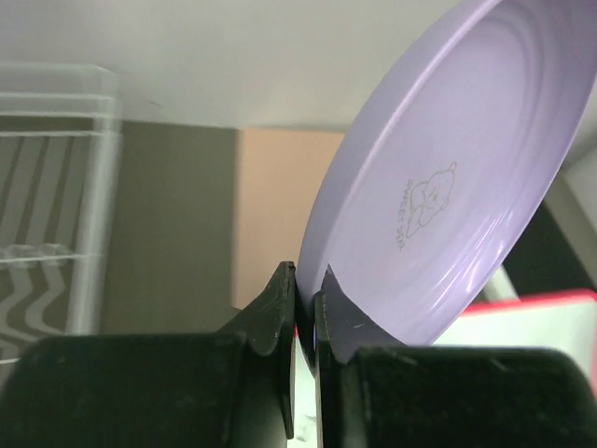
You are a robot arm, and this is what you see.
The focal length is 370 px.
Between the spot at pixel (572, 86) and the spot at pixel (549, 334), the nearer to the camera turns out to be the spot at pixel (572, 86).
Seen from the camera, the spot at pixel (157, 161) lies at a depth of 21 inches.
The spot at pixel (571, 41) has a depth from the camera of 6 inches.
The range from the camera to the spot at pixel (373, 82) is 22 inches.
From the lens, the spot at pixel (124, 118) is about 22 inches away.
